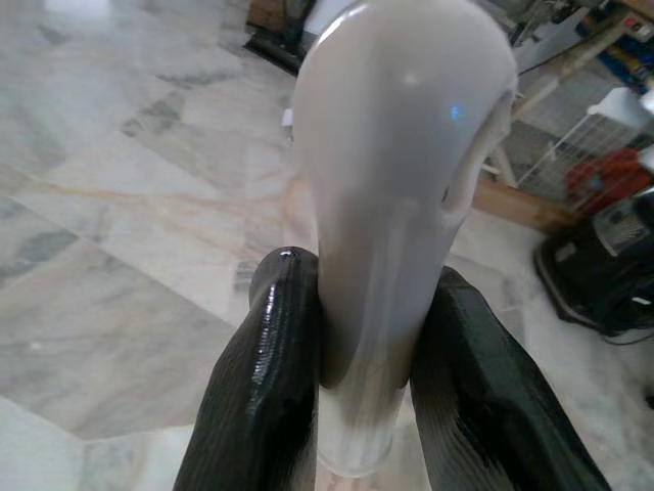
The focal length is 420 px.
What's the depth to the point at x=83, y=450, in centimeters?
~64.5 centimeters.
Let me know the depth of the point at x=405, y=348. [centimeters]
~7.7 centimeters.
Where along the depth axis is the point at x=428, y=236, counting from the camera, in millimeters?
~63 millimeters.
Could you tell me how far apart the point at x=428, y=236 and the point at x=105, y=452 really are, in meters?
~0.772 meters.
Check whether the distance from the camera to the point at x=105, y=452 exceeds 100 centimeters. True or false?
False.
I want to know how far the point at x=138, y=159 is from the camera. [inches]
~39.5 inches.
